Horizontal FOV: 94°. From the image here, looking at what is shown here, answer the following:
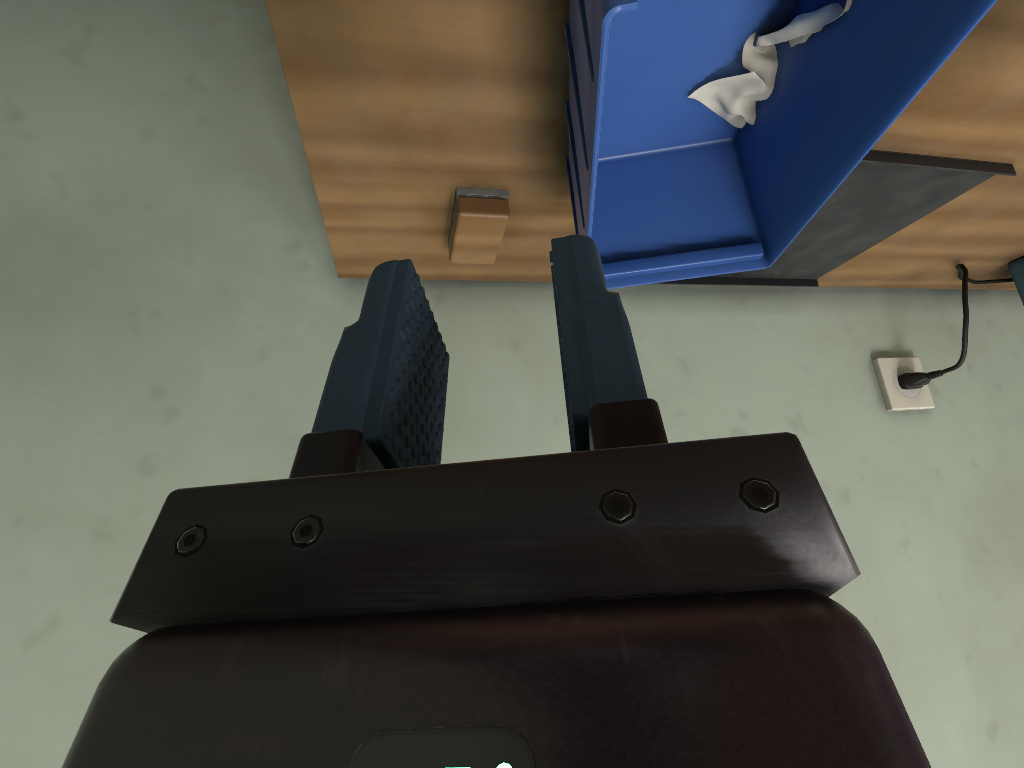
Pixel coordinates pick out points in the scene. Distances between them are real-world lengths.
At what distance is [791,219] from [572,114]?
0.17 meters

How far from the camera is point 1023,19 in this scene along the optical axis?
0.33 meters

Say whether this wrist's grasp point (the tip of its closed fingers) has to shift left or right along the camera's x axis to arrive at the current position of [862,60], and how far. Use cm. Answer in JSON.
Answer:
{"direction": "right", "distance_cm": 18.8}

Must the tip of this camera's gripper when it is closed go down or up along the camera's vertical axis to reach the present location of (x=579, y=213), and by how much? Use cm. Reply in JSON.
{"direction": "up", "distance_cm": 10.7}

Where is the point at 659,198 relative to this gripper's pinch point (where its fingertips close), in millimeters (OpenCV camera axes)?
(130, -136, 274)

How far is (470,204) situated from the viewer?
0.44 meters

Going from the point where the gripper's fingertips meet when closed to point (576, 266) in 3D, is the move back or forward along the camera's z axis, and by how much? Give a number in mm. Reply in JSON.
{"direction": "back", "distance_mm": 26}

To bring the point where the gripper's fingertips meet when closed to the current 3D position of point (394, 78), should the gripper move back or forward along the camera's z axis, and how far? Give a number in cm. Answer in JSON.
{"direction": "forward", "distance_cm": 19.7}

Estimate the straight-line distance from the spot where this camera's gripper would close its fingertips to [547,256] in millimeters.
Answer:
471

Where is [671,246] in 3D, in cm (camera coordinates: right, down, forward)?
(13.2, -11.4, 39.3)

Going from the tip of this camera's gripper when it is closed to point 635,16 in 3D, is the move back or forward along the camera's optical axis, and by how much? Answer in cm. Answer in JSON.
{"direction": "forward", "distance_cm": 16.7}

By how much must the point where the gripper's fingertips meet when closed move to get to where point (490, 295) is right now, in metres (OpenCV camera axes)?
(-0.024, -0.097, 0.505)

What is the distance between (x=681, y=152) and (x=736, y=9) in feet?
0.39

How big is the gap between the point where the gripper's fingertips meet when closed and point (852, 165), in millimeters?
260

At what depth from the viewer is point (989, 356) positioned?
805mm

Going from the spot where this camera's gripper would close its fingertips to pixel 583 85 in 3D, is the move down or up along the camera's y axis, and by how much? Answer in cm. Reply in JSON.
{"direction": "up", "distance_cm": 13.7}

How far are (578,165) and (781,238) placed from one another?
162 millimetres

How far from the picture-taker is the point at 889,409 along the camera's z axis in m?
0.72

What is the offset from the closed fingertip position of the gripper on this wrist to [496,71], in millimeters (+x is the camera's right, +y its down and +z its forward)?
(-6, -195, 200)

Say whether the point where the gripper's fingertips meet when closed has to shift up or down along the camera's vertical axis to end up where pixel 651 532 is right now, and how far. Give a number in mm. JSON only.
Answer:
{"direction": "down", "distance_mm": 40}
